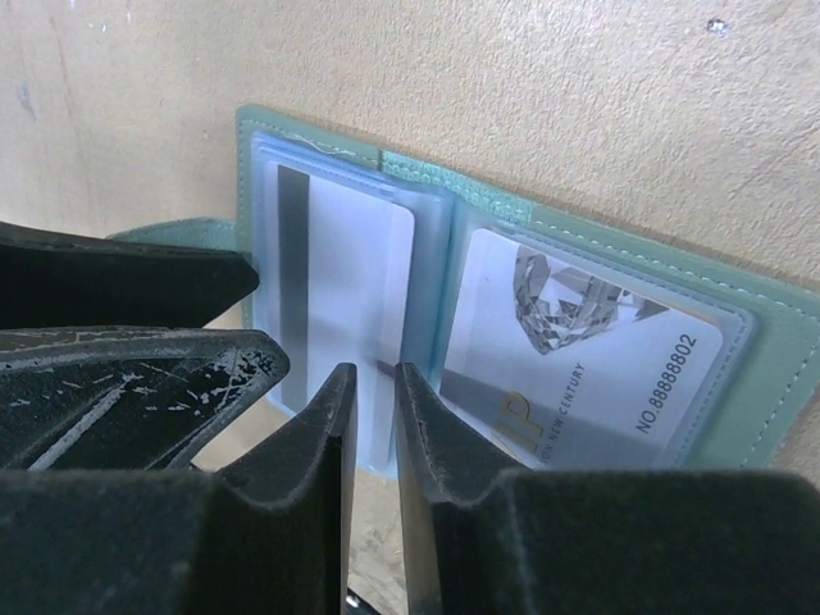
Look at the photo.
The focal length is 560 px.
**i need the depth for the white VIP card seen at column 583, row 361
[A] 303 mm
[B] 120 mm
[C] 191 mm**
[B]

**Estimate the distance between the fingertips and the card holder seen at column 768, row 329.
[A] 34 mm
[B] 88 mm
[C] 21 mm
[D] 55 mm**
[B]

